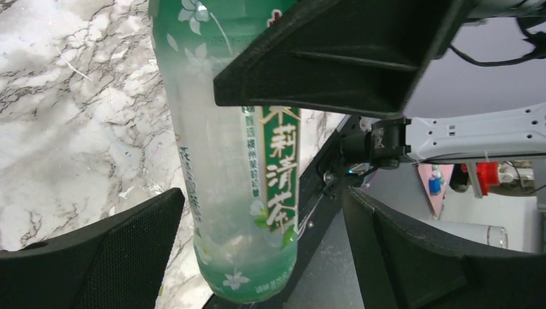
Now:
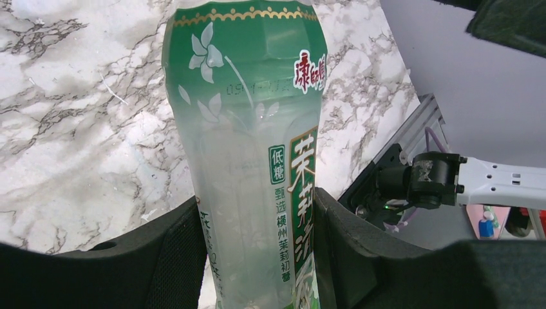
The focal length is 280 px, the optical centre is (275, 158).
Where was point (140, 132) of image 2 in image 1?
[108, 110]
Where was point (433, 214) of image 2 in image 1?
[390, 176]
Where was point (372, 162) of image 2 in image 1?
[336, 131]
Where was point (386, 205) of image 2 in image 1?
[350, 170]
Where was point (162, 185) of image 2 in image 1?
[137, 162]
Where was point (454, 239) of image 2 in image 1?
[408, 196]
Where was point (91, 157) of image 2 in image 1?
[59, 137]
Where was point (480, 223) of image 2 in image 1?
[430, 181]
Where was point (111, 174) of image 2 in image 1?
[82, 154]
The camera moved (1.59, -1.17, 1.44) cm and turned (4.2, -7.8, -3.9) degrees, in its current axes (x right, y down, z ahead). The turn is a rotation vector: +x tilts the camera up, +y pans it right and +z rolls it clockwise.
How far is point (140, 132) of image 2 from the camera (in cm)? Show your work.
Match in image 1: (108, 110)
Lens distortion: small
Without the rotation = (108, 110) rotated by (-4.2, 7.8, 3.9) degrees = (160, 124)
Shift in x = 160 − 140 = 20 px
Pixels from centre = 160 − 275 = -115 px
Depth = (focal length × move right − pixels from centre × move ahead) / shift = (280 × 1.59 − (-115) × 1.44) / 20 = (445.2 − (-165.6)) / 20 = 610.8 / 20 = 30.5 cm
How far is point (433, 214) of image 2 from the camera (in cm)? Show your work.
Match in image 1: (390, 176)
Lens distortion: small
Without the rotation = (390, 176) rotated by (-4.2, 7.8, 3.9) degrees = (436, 209)
Shift in y = 209 − 214 = -5 px, too small to triangulate
Depth ≈ 65.5 cm
